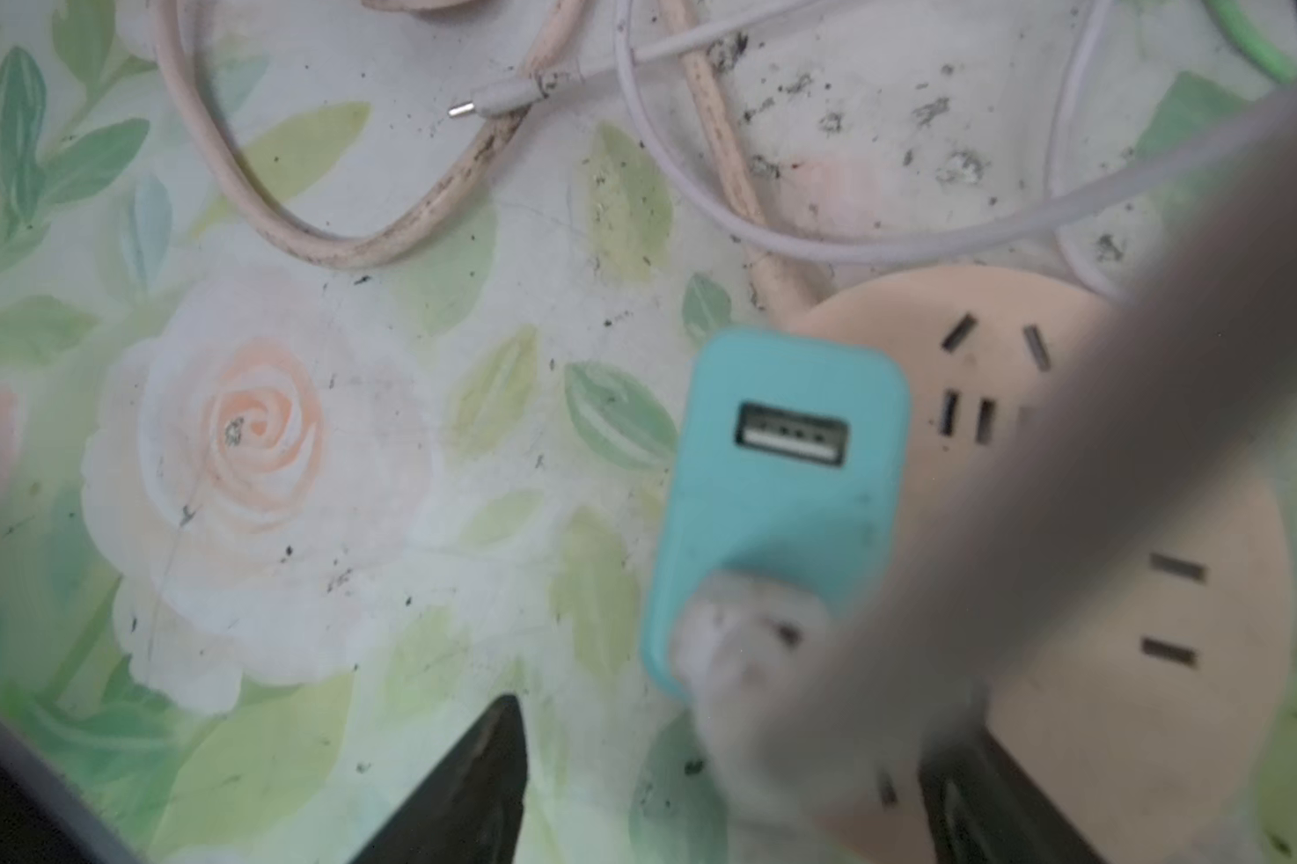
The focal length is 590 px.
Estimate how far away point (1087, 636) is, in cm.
9.8
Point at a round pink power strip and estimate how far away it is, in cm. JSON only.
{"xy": [1238, 611], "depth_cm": 9.5}
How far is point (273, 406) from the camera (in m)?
0.165
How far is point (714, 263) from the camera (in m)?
0.150
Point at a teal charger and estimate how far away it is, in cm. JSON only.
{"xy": [792, 506], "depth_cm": 6.5}
